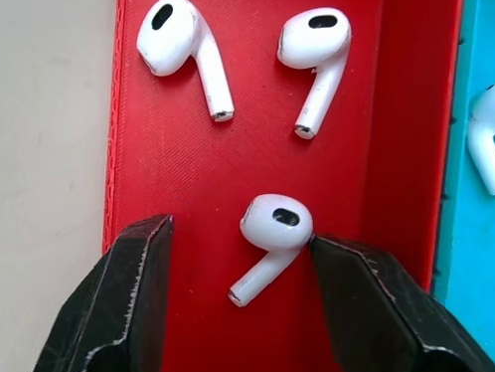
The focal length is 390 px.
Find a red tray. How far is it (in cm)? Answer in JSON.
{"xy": [367, 177], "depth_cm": 10.9}
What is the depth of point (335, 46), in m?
0.09
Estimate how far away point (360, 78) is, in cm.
11.0
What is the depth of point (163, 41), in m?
0.10
